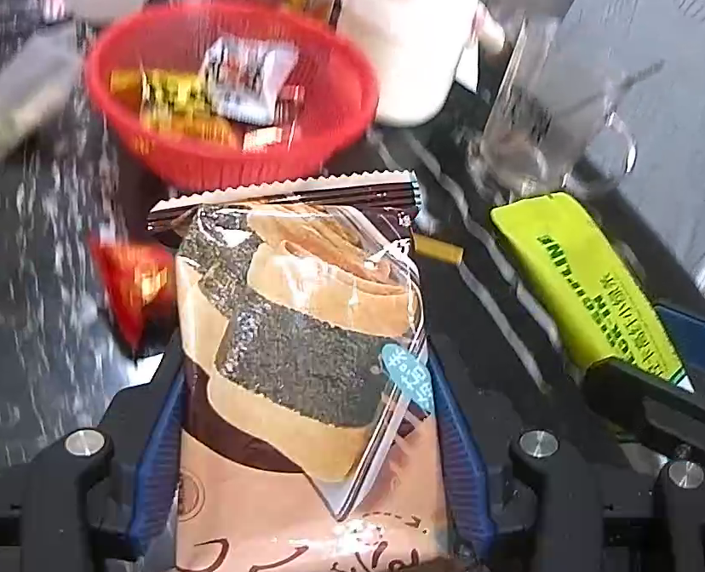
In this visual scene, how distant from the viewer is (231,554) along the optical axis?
3.34 inches

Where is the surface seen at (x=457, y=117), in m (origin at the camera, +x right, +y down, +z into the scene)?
(0.089, -0.138, 0.413)

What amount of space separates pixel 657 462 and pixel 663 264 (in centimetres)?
17.8

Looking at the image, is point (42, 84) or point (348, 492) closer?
point (348, 492)

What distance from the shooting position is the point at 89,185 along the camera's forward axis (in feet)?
0.905

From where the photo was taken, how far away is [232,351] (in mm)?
105

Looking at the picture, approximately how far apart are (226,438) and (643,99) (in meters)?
0.692

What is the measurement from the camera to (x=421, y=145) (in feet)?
1.231

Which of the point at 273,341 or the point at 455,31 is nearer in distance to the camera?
the point at 273,341

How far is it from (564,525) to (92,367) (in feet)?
0.692

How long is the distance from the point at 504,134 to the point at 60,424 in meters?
0.323

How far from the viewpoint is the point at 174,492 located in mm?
88

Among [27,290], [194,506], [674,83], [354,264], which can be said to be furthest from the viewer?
[674,83]

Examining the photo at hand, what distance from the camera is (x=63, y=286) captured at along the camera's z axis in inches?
9.22

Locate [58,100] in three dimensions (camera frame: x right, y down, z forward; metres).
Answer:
(-0.176, -0.107, 0.262)

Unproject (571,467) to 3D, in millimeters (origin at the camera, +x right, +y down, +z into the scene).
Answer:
(36, 31, 77)

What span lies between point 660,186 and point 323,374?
64.1cm

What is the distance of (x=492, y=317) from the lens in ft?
0.966

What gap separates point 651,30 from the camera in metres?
0.560

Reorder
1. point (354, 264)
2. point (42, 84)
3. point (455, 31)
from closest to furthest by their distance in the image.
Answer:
point (354, 264) → point (42, 84) → point (455, 31)

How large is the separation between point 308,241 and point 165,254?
12.8cm

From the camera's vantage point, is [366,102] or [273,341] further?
[366,102]

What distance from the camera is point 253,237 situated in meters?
0.115
